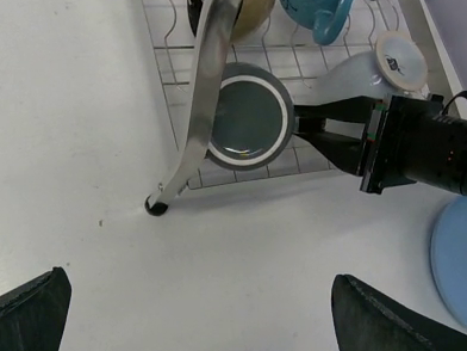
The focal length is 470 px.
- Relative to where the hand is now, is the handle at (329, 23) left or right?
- Right
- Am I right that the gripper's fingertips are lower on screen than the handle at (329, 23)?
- Yes
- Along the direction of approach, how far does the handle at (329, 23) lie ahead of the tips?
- 41.4 cm
